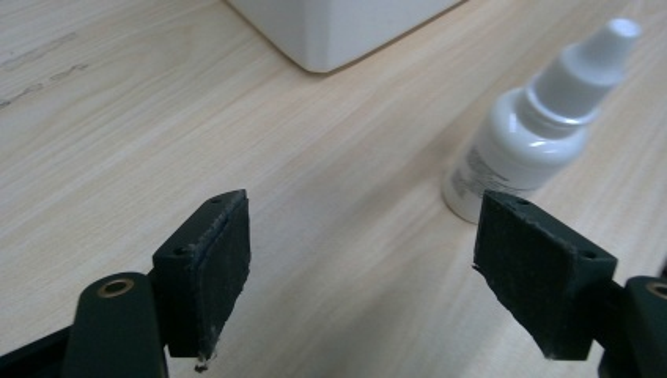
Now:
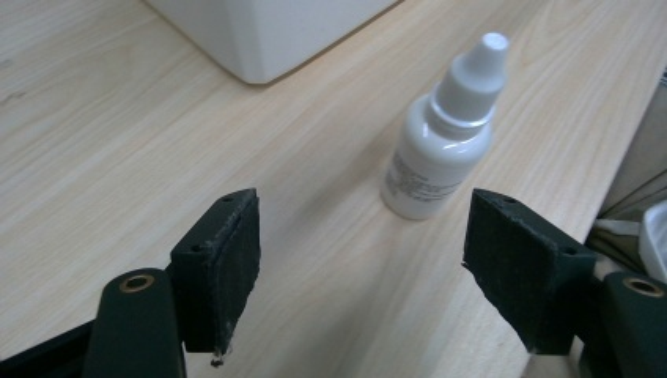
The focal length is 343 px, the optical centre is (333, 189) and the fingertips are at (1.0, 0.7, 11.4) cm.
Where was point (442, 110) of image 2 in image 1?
[540, 102]
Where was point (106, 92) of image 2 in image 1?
[165, 69]
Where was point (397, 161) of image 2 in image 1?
[473, 158]
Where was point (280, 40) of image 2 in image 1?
[350, 27]
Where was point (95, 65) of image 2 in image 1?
[156, 42]
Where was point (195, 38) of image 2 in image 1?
[257, 23]
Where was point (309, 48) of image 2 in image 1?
[374, 38]
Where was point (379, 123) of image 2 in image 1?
[442, 121]
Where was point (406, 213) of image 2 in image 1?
[470, 216]
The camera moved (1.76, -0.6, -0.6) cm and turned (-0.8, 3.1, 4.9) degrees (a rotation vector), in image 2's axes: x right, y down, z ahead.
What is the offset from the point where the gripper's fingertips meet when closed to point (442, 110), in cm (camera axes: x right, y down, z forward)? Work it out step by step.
Same point in image 1: (540, 102)
Lens distortion: small
Without the rotation = (540, 102) rotated by (0.8, -3.1, -4.9) degrees = (508, 83)
Disparity in x = 508 − 442 = 66 px
Pixels from centre = 508 − 333 = 175 px
Depth = (focal length × move right − pixels from centre × move ahead) ÷ disparity = (343 × 1.76 − 175 × (-0.6)) ÷ 66 = (603.68 − (-105)) ÷ 66 = 708.68 ÷ 66 = 10.7 cm
Right of the camera = (x − centre x) × depth ÷ focal length = (442 − 333) × 10.7 ÷ 343 = 3.4 cm
Down from the camera = (y − centre y) × depth ÷ focal length = (110 − 189) × 10.7 ÷ 343 = -2.5 cm
Offset = (right, down, depth) − fingertips = (3.4, -2.5, 10.7) − (1.0, 0.7, 11.4) = (2.4, -3.2, -0.7) cm
Between the fingers? no
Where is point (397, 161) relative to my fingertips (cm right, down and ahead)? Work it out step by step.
Same point in image 1: (473, 158)
Lens distortion: small
Without the rotation = (473, 158) rotated by (0.8, -3.1, -4.9) degrees = (449, 143)
Disparity in x = 449 − 397 = 52 px
Pixels from centre = 449 − 333 = 116 px
Depth = (focal length × move right − pixels from centre × move ahead) ÷ disparity = (343 × 1.76 − 116 × (-0.6)) ÷ 52 = (603.68 − (-69.6)) ÷ 52 = 673.28 ÷ 52 = 12.9 cm
Right of the camera = (x − centre x) × depth ÷ focal length = (397 − 333) × 12.9 ÷ 343 = 2.4 cm
Down from the camera = (y − centre y) × depth ÷ focal length = (161 − 189) × 12.9 ÷ 343 = -1.1 cm
Offset = (right, down, depth) − fingertips = (2.4, -1.1, 12.9) − (1.0, 0.7, 11.4) = (1.4, -1.8, 1.5) cm
Between the fingers? no
